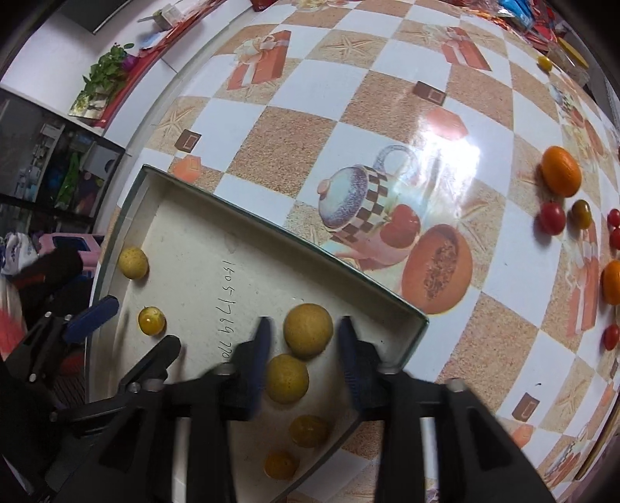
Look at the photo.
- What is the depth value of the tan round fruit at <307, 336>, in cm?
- Close to 11.0 cm.
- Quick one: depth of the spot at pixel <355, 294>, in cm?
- Looks like 12.8 cm.
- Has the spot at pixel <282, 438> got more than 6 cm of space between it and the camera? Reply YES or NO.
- YES
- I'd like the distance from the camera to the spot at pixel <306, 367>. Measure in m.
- Roughly 0.130 m.
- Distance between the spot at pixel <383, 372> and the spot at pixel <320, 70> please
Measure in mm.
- I'd say 215 mm.
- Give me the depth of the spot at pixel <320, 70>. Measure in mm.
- 151 mm from the camera.
